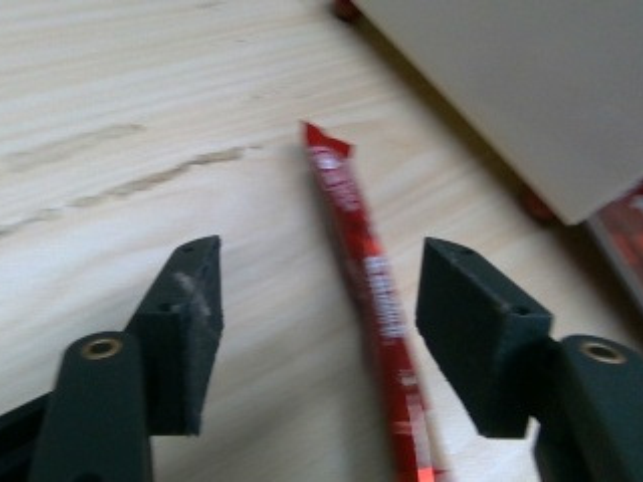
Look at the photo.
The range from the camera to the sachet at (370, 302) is 133 mm.
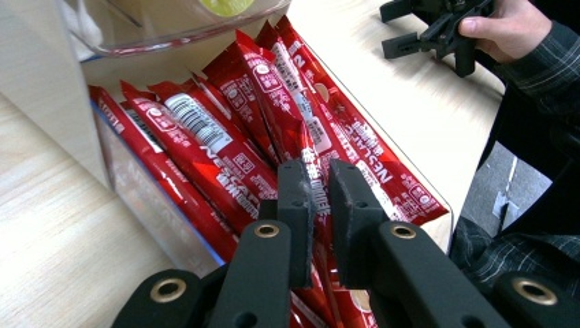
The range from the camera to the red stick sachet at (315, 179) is 99 mm.
